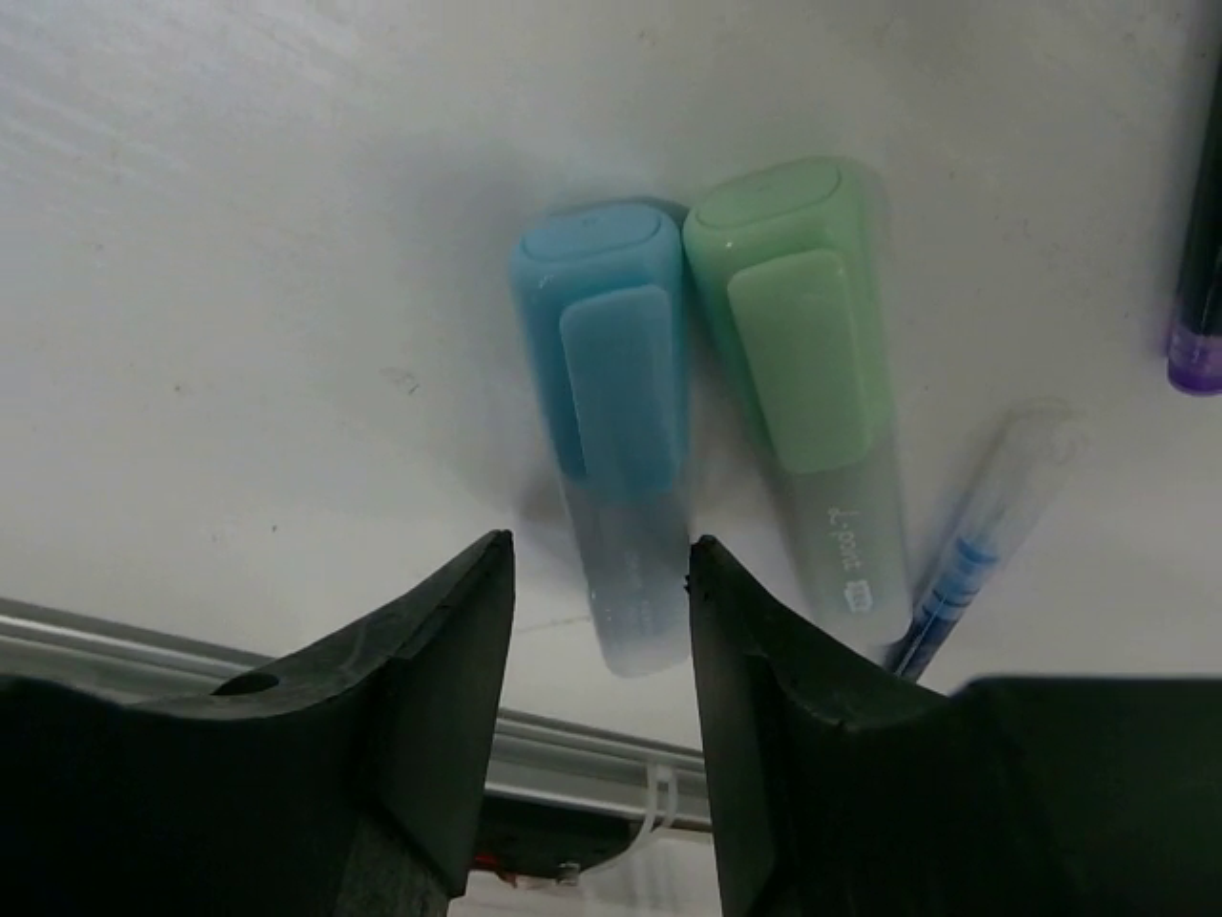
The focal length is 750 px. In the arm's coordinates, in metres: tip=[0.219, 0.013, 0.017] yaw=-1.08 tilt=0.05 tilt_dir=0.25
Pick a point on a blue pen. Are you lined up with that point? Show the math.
Blue pen: at (1041, 440)
Going straight down, the gripper lands at: (598, 549)
Offset right in the picture ≈ 0.082 m
Offset up in the picture ≈ 0.023 m
Picture right, in the arm's axes = (cos(yaw), sin(yaw)) = (cos(-1.08), sin(-1.08)) = (0.471, -0.882)
Picture up, in the arm's axes = (-sin(yaw), cos(yaw)) = (0.882, 0.471)
Move = offset right * picture right + offset up * picture up = 0.082 * (0.471, -0.882) + 0.023 * (0.882, 0.471) = (0.059, -0.061) m
Goal = tip + move = (0.219, 0.013) + (0.059, -0.061) = (0.278, -0.048) m
Distance to move = sqrt(0.059^2 + (-0.061)^2) = 0.085 m
Lined up (within 0.02 m)? 0.085 >= 0.02, so no
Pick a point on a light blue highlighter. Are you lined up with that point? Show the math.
Light blue highlighter: at (596, 276)
Going straight down, the gripper lands at: (598, 549)
Offset right in the picture ≈ 0.002 m
Offset up in the picture ≈ 0.068 m
Picture right, in the arm's axes = (cos(yaw), sin(yaw)) = (cos(-1.08), sin(-1.08)) = (0.471, -0.882)
Picture up, in the arm's axes = (-sin(yaw), cos(yaw)) = (0.882, 0.471)
Move = offset right * picture right + offset up * picture up = 0.002 * (0.471, -0.882) + 0.068 * (0.882, 0.471) = (0.061, 0.030) m
Goal = tip + move = (0.219, 0.013) + (0.061, 0.030) = (0.280, 0.043) m
Distance to move = sqrt(0.061^2 + 0.030^2) = 0.068 m
Lined up (within 0.02 m)? 0.068 >= 0.02, so no
